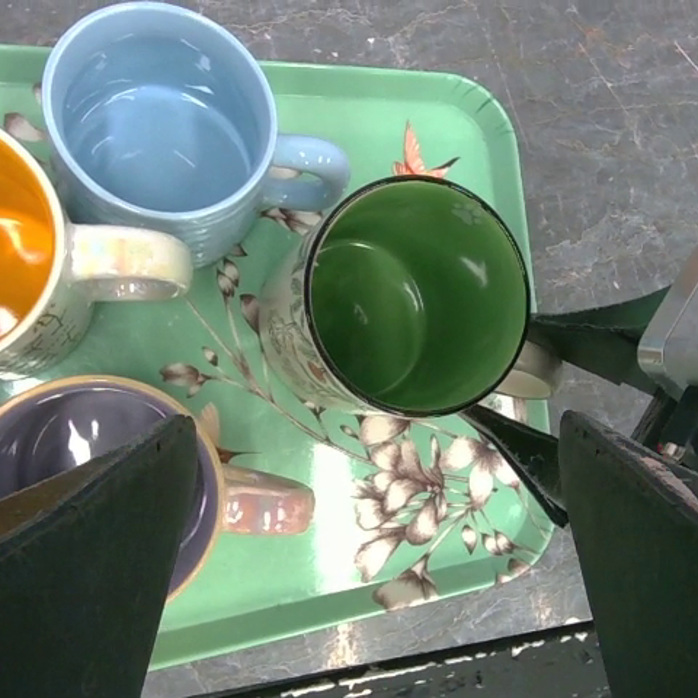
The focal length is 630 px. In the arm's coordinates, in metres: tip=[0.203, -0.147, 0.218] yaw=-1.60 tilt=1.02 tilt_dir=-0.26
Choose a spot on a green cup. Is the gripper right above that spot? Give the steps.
Green cup: at (396, 298)
Where the gripper would land: (249, 422)
Error right in the picture ≈ 0.072 m
Error up in the picture ≈ 0.065 m
Picture right, in the arm's axes = (cos(yaw), sin(yaw)) = (cos(-1.60), sin(-1.60)) = (-0.029, -1.000)
Picture up, in the arm's axes = (-sin(yaw), cos(yaw)) = (1.000, -0.029)
Move = error right * picture right + error up * picture up = 0.072 * (-0.029, -1.000) + 0.065 * (1.000, -0.029) = (0.063, -0.074) m
Goal = tip + move = (0.203, -0.147) + (0.063, -0.074) = (0.266, -0.221) m
Distance to move = sqrt(0.063^2 + (-0.074)^2) = 0.097 m
Lined up (within 0.02 m)? 0.097 >= 0.02, so no
